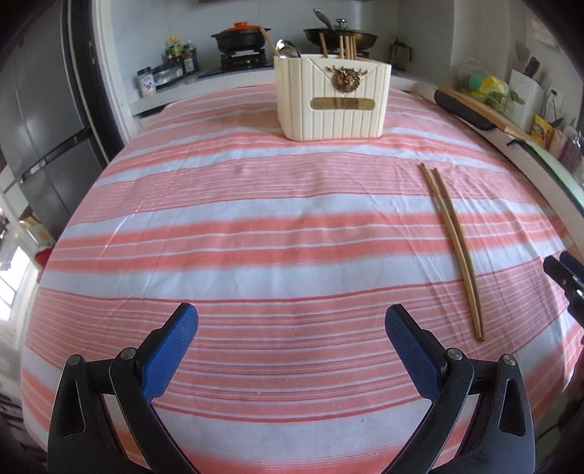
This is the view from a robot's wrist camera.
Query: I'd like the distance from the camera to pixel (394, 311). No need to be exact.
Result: 9 cm
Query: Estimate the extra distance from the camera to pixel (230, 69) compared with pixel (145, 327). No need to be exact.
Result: 53 cm
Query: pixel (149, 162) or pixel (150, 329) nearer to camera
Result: pixel (150, 329)
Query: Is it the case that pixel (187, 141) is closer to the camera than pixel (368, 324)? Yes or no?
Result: no
